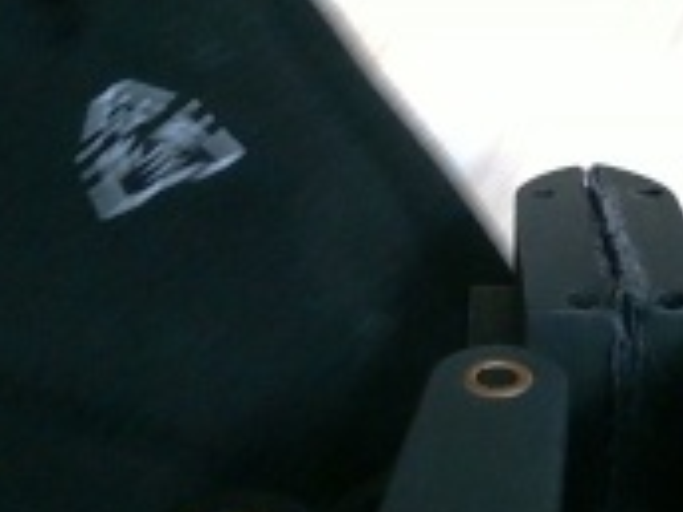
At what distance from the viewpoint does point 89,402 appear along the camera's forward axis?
0.096m

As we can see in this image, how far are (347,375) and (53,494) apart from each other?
1.21 inches

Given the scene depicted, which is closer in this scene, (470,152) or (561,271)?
(561,271)

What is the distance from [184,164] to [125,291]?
0.016m

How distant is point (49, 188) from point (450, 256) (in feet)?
0.151

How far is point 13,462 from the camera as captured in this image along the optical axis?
0.094 metres

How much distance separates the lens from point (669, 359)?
7.6cm

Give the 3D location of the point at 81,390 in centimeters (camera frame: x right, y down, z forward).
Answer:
(-2.6, 1.4, 9.7)

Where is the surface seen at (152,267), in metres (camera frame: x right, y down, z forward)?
(-0.020, 0.001, 0.101)

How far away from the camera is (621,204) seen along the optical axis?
3.66 inches

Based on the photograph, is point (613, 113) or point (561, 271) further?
point (613, 113)

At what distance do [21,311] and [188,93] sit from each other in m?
0.031

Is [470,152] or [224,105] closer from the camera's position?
[224,105]

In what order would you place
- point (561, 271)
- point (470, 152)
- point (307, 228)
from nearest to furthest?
point (561, 271), point (307, 228), point (470, 152)

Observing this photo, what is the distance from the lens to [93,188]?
10.2cm

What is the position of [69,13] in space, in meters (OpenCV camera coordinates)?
(-0.031, -0.029, 0.108)

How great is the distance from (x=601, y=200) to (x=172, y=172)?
1.93 inches

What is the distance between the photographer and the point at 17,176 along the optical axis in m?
0.102

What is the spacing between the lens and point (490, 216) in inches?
4.73

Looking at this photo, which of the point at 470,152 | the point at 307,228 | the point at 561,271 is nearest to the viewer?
the point at 561,271

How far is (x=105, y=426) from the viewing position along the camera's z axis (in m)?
0.096

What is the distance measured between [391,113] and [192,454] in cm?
5.9

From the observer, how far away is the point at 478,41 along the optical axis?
0.135 meters
